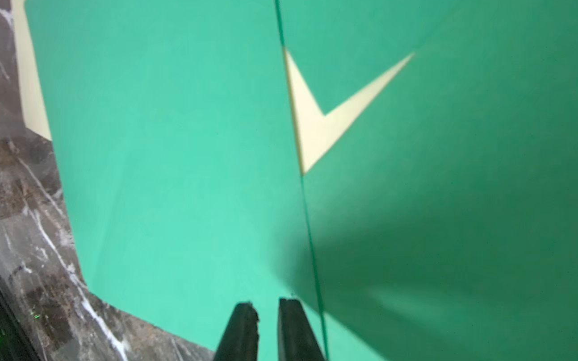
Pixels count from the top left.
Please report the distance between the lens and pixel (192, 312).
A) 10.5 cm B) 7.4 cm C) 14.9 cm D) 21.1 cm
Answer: C)
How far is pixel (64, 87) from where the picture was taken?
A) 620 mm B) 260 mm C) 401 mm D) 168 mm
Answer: D)
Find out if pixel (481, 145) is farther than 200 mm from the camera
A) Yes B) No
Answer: B)
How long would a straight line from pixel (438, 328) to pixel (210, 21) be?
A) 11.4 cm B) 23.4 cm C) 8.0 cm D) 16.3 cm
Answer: A)
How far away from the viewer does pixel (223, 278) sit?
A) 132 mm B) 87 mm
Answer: A)
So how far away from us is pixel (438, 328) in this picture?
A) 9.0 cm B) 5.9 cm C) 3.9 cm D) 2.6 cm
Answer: A)
